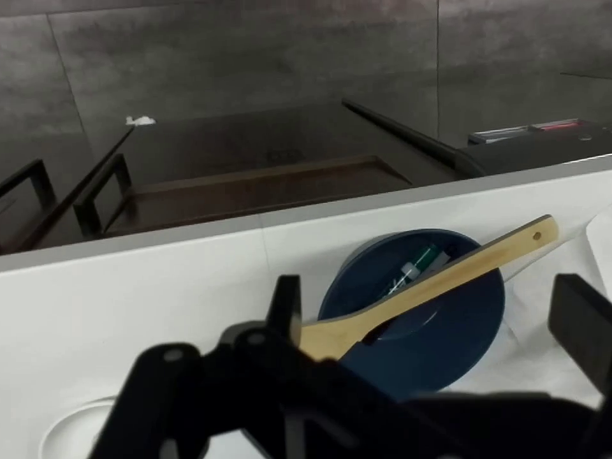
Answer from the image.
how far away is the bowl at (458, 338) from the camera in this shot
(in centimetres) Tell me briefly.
The range from the camera to the bowl at (458, 338) is 45.1 cm.
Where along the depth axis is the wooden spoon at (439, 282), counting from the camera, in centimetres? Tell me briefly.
In this image, the depth of the wooden spoon at (439, 282) is roughly 38.2 cm.
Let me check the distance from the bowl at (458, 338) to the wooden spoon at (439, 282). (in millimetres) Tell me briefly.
distance from the bowl at (458, 338) to the wooden spoon at (439, 282) is roughly 103 mm
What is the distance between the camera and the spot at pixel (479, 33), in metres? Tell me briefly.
Relative to the camera, the spot at pixel (479, 33) sits at a depth of 1.199 m.
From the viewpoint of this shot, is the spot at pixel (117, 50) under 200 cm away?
yes
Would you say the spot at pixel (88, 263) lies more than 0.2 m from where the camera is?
yes
